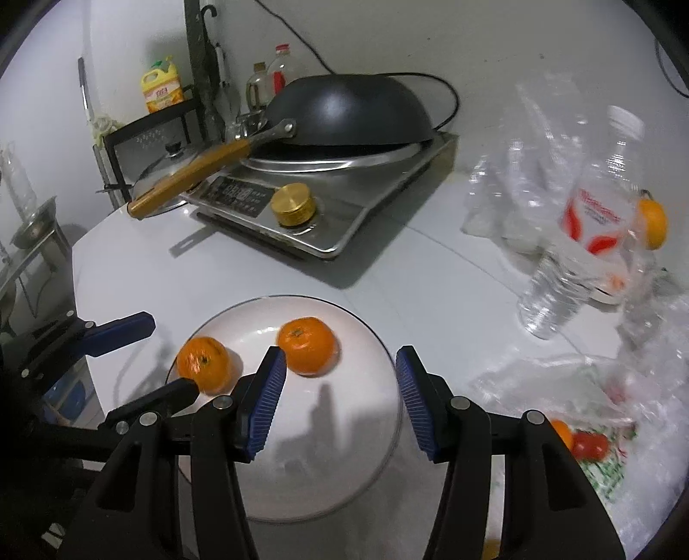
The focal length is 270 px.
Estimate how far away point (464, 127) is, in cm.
43.0
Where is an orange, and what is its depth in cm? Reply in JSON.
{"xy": [307, 341], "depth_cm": 17.8}
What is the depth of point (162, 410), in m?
0.093
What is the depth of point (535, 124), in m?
0.175
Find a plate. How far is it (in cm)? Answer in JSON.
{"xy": [331, 440], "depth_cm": 16.0}
